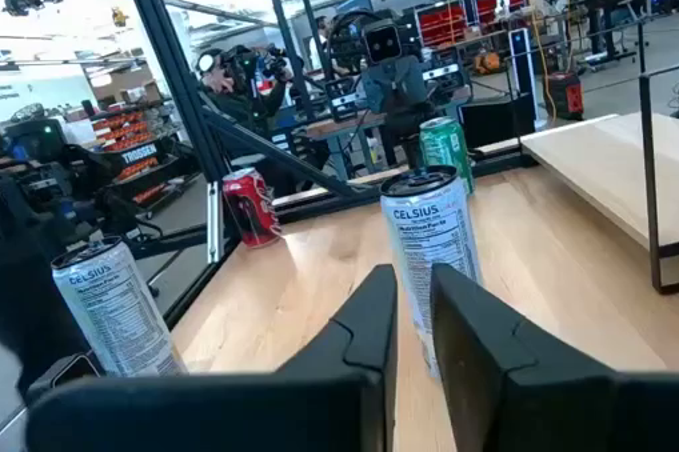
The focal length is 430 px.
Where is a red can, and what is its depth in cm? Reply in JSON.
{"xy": [247, 194], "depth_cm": 68.1}
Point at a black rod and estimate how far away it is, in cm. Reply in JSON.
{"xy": [644, 130], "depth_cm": 31.7}
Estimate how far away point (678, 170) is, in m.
0.454
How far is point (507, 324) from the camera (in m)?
0.073
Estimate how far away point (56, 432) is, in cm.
3.7
